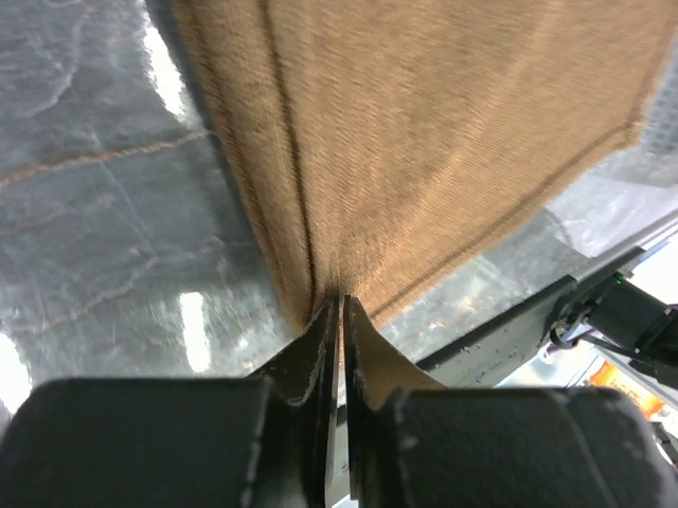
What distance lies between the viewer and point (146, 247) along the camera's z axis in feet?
0.333

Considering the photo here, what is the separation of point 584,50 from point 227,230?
0.159 meters

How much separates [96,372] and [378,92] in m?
0.110

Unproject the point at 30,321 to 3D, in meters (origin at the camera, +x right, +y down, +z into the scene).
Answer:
(-0.072, 0.015, 0.094)

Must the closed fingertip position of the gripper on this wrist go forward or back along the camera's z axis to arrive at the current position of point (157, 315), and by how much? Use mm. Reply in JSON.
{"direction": "back", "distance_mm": 34}

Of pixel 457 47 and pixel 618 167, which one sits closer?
pixel 457 47

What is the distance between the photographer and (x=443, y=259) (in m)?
0.194

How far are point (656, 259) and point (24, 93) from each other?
0.798 metres

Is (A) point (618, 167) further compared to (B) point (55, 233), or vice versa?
(A) point (618, 167)

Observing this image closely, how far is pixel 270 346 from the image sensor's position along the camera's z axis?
0.157 metres

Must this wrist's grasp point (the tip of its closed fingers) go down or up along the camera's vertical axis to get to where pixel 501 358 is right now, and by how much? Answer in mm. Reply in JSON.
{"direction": "down", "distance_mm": 76}

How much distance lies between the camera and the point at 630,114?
9.10 inches

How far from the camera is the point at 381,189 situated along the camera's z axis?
0.453 feet

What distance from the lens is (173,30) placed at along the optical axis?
0.258 ft

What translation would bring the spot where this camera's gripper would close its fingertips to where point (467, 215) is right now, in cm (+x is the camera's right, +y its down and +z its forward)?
(5.6, -3.7, 3.6)

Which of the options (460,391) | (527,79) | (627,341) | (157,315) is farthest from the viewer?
(627,341)

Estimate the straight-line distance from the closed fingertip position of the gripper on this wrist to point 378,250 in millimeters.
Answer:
26

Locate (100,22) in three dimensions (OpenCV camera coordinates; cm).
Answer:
(-4.3, -4.1, 7.1)

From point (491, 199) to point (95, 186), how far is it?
6.24 inches

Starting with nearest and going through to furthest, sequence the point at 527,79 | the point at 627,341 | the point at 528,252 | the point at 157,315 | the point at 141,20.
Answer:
the point at 141,20 → the point at 157,315 → the point at 527,79 → the point at 528,252 → the point at 627,341

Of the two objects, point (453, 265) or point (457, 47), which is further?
point (453, 265)

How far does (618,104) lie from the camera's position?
214 mm

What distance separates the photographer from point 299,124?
4.08 inches

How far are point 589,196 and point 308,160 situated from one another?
248 mm

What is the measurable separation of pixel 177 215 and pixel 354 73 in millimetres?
57

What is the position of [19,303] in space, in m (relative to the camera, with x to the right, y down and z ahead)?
(-0.071, 0.010, 0.090)

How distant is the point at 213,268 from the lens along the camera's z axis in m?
0.118
